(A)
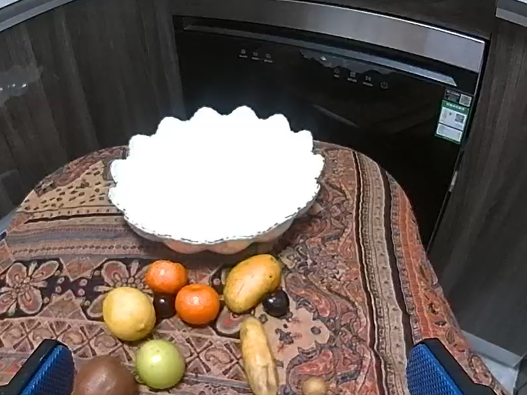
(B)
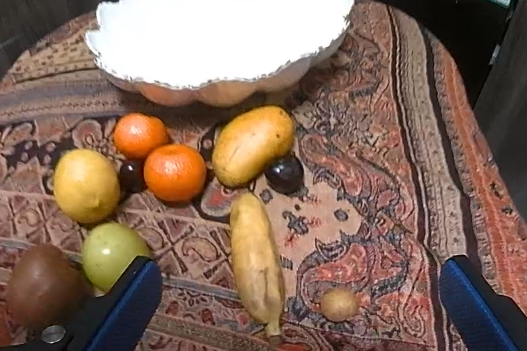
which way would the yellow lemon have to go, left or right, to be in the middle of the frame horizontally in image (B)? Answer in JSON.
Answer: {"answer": "right"}
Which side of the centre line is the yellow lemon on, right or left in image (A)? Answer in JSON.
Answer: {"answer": "left"}
